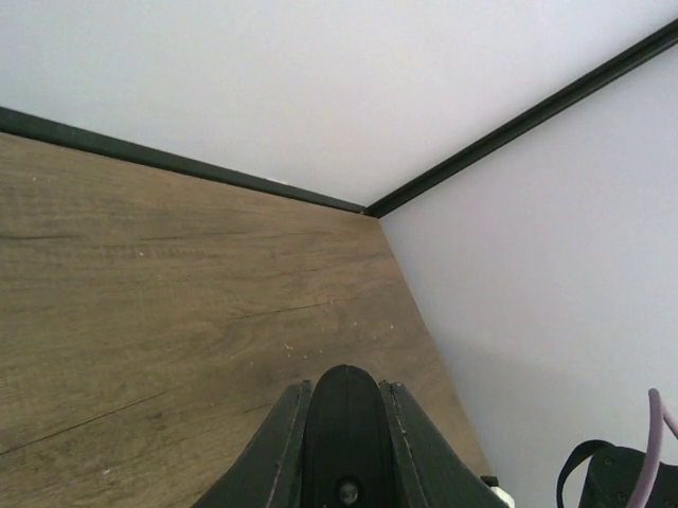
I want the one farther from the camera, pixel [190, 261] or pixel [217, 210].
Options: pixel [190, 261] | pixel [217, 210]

pixel [217, 210]

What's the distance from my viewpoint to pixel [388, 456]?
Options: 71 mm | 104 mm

71 mm

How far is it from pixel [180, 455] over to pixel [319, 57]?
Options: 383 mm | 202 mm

383 mm

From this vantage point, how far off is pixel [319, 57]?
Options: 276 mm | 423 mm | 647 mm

423 mm

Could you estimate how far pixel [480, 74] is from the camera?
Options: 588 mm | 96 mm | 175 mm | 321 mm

588 mm

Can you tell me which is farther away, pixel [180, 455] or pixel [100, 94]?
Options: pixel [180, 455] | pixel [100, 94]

pixel [100, 94]

